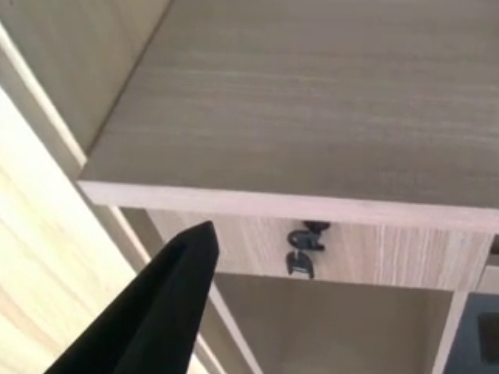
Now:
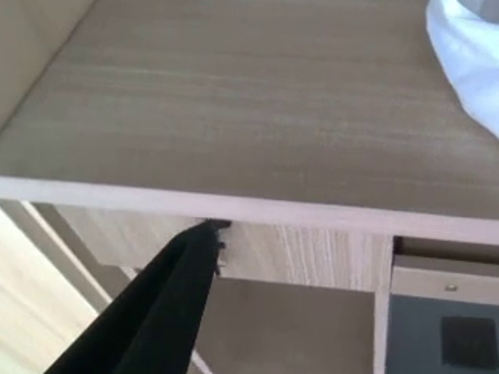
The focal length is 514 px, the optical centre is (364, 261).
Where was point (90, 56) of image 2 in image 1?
[175, 59]
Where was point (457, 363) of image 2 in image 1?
[494, 360]
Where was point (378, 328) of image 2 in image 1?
[449, 327]
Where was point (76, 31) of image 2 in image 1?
[157, 34]
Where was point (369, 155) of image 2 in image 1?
[474, 156]
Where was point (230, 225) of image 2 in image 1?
[328, 227]
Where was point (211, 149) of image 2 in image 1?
[314, 152]
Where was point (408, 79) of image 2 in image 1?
out of view
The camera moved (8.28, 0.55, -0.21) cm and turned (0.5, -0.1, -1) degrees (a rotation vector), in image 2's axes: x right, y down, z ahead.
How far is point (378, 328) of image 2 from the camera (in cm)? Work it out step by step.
Match in image 1: (449, 327)
Lens distortion: small
Corrected for the turn = (449, 327) rotated by (-0.5, 0.1, 1) degrees = (449, 333)
Disparity in x = 449 - 378 = 71 px
Pixels from centre = 449 - 364 = 85 px
Depth = (focal length * move right - pixels from centre * move ahead) / disparity = (514 * 8.28 - 85 * (-0.21)) / 71 = (4255.92 - (-17.85)) / 71 = 4273.77 / 71 = 60.2 cm
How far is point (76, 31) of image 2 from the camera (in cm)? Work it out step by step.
Match in image 1: (157, 34)
Lens distortion: small
Corrected for the turn = (157, 34) rotated by (-0.5, 0.1, 1) degrees = (163, 36)
Disparity in x = 163 - 76 = 87 px
Pixels from centre = 163 - 364 = -201 px
Depth = (focal length * move right - pixels from centre * move ahead) / disparity = (514 * 8.28 - (-201) * (-0.21)) / 87 = (4255.92 - 42.21) / 87 = 4213.71 / 87 = 48.4 cm
